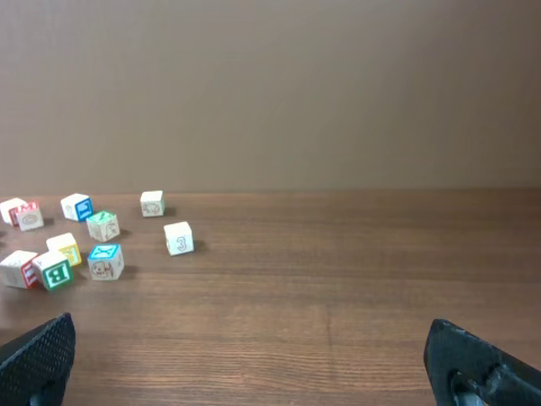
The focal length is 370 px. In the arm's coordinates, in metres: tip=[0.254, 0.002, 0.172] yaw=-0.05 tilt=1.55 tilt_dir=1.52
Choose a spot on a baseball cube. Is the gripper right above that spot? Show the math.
Baseball cube: at (107, 255)
Going straight down, the gripper lands: below the image
Gap right in the image ~ -0.165 m
Gap up in the image ~ 0.274 m
Image right, in the arm's axes = (cos(yaw), sin(yaw)) = (cos(-0.05), sin(-0.05)) = (0.999, -0.050)
Image up, in the arm's axes = (-sin(yaw), cos(yaw)) = (0.050, 0.999)
Move = gap right * image right + gap up * image up = -0.165 * (0.999, -0.050) + 0.274 * (0.050, 0.999) = (-0.151, 0.282) m
New position = tip + move = (0.254, 0.002) + (-0.151, 0.282) = (0.103, 0.284) m
Distance to move = sqrt((-0.151)**2 + 0.282**2) = 0.320 m
Lined up (within 0.02 m)? 0.320 >= 0.02, so no
